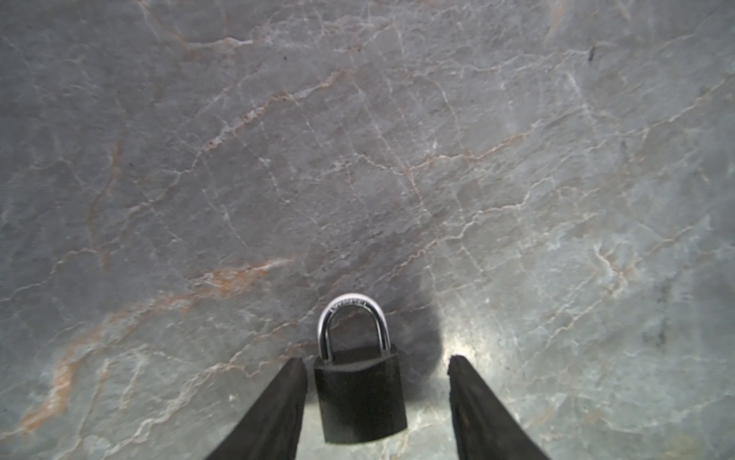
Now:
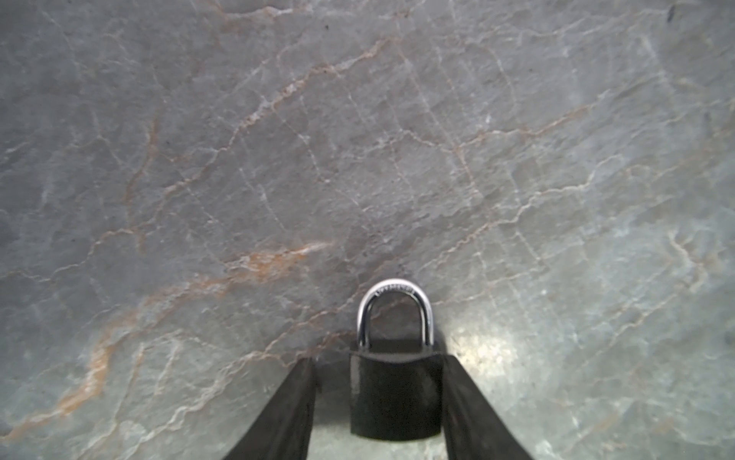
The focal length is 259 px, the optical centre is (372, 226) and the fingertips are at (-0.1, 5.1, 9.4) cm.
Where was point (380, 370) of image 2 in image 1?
[343, 380]
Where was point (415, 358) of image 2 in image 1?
[373, 363]
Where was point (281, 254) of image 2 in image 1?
[244, 270]
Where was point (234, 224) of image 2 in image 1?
[198, 242]
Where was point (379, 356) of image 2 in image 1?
[340, 367]
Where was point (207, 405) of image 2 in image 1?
[173, 416]
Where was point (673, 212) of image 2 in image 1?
[597, 227]
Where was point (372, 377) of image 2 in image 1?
[336, 388]
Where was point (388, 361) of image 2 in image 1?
[349, 370]
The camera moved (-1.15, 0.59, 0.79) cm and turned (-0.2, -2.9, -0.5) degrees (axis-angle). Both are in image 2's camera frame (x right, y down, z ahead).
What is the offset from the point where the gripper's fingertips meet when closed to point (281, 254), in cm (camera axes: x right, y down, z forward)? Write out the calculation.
Match in image 1: (244, 270)
Lens distortion: small
With the camera's turn undone = (244, 270) rotated by (0.2, 2.9, 0.5) degrees = (260, 267)
Disparity in x = 260 − 281 = -21 px
Pixels from centre = 260 − 372 = -112 px
Depth = (focal length × move right − pixels from centre × move ahead) / disparity = (259 × (-1.15) − (-112) × 0.79) / (-21) = (-297.85 − (-88.48)) / (-21) = -209.37 / (-21) = 10.0 cm
Right of the camera = (x − centre x) × depth / focal length = (281 − 372) × 10.0 / 259 = -3.5 cm
Down from the camera = (y − centre y) × depth / focal length = (254 − 226) × 10.0 / 259 = 1.1 cm
Offset = (right, down, depth) − fingertips = (-3.5, 1.1, 10.0) − (-0.1, 5.1, 9.4) = (-3.4, -4.0, 0.6) cm
Between the fingers? no
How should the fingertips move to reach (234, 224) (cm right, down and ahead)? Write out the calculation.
Match in image 1: (198, 242)
Lens distortion: small
With the camera's turn undone = (198, 242) rotated by (0.2, 2.9, 0.5) degrees = (216, 239)
Disparity in x = 216 − 234 = -18 px
Pixels from centre = 216 − 372 = -156 px
Depth = (focal length × move right − pixels from centre × move ahead) / disparity = (259 × (-1.15) − (-156) × 0.79) / (-18) = (-297.85 − (-123.24)) / (-18) = -174.61 / (-18) = 9.7 cm
Right of the camera = (x − centre x) × depth / focal length = (234 − 372) × 9.7 / 259 = -5.2 cm
Down from the camera = (y − centre y) × depth / focal length = (224 − 226) × 9.7 / 259 = -0.1 cm
Offset = (right, down, depth) − fingertips = (-5.2, -0.1, 9.7) − (-0.1, 5.1, 9.4) = (-5.1, -5.2, 0.3) cm
Between the fingers? no
